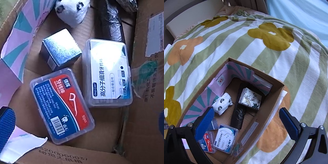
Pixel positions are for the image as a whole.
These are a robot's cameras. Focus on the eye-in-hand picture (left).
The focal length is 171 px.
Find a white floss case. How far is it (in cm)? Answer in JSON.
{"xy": [107, 72], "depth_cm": 20.9}
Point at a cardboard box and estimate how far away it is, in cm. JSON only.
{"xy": [157, 46], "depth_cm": 20.9}
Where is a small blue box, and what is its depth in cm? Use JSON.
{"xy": [61, 47], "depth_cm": 19.7}
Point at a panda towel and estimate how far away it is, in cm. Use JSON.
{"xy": [72, 4], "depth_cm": 21.9}
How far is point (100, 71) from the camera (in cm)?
20.7
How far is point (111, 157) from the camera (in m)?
0.17
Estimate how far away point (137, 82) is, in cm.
21.5
